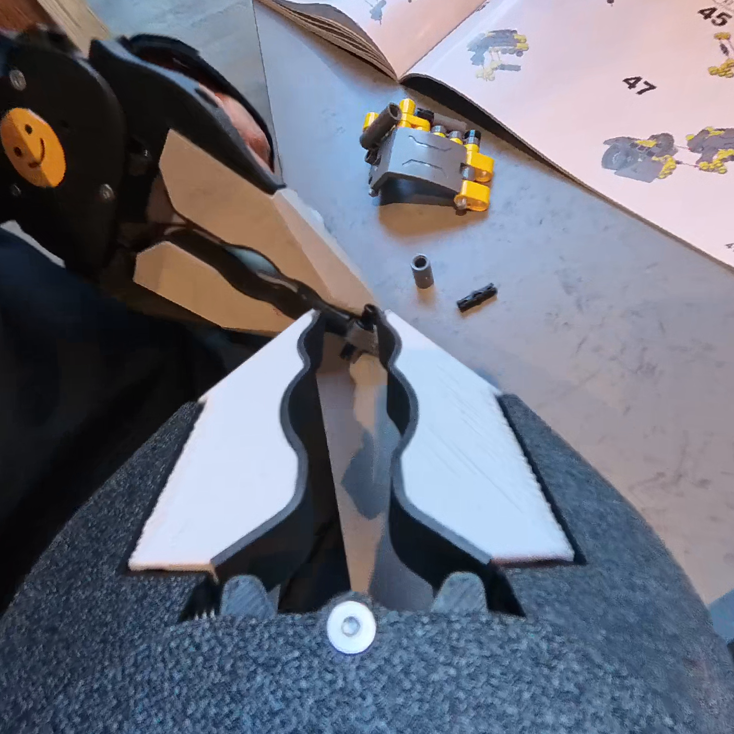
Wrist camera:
Q: Is point <145, 358> further away from the camera than point <238, 308>? Answer yes or no.
A: yes
Q: what depth is point <39, 520> at
Use centimeters.
A: 16.4
Q: How far off is point <675, 167> from whoever took this picture in centimeters?
A: 17.1
